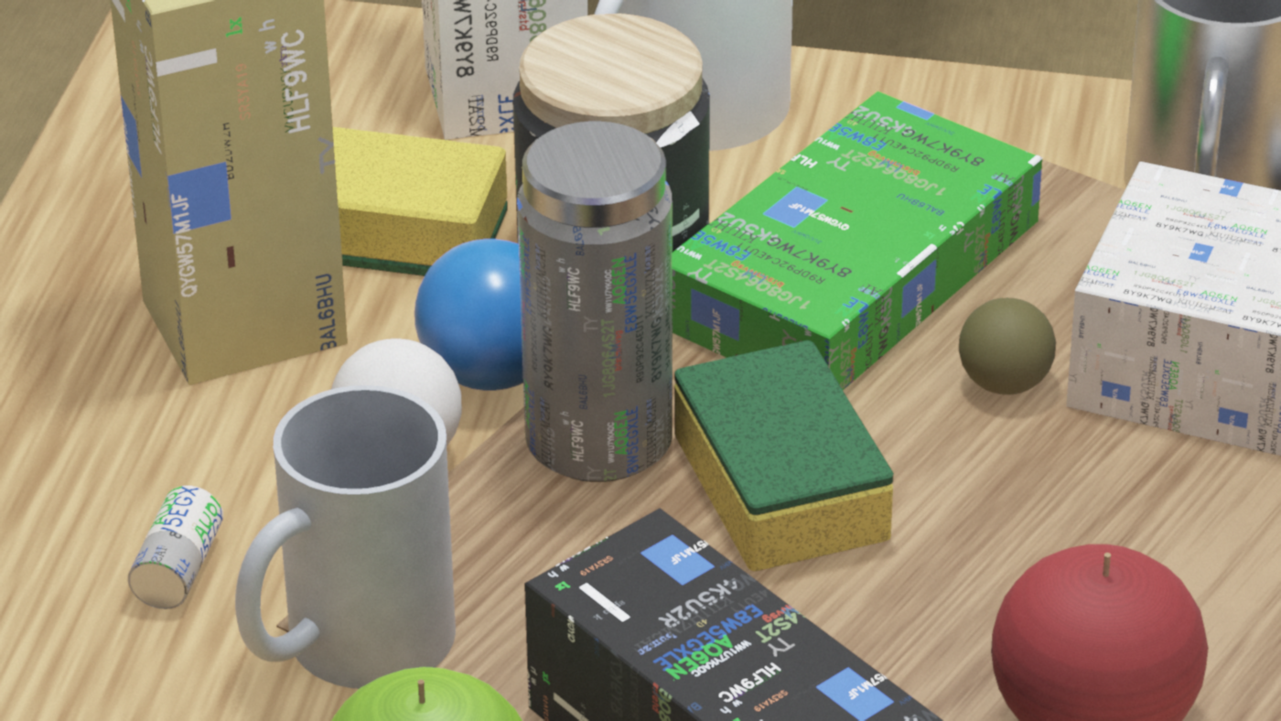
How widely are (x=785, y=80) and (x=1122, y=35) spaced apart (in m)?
1.33

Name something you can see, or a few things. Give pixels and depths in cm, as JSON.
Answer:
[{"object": "sponge", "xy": [782, 456], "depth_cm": 161.1}, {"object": "ball", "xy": [474, 314], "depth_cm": 166.3}]

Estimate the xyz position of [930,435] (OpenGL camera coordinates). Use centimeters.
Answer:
(12.6, -3.2, -168.0)

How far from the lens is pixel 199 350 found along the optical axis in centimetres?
170.4

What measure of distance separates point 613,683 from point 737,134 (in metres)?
0.44

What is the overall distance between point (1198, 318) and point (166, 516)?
1.454 feet

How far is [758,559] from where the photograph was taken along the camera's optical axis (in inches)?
63.14

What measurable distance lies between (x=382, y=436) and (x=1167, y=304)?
13.56 inches

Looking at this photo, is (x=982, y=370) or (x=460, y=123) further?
(x=460, y=123)

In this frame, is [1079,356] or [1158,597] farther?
[1079,356]

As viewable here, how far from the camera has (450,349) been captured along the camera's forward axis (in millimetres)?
1671

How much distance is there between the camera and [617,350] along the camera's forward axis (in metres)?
1.61

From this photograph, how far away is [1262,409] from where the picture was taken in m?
1.66

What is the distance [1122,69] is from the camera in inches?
122.19

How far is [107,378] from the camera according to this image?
171.9 cm

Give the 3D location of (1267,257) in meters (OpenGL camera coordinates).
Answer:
(0.272, 0.045, -1.671)

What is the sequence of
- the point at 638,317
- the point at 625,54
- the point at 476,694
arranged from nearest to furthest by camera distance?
the point at 476,694, the point at 638,317, the point at 625,54

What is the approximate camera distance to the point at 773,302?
169.4 centimetres
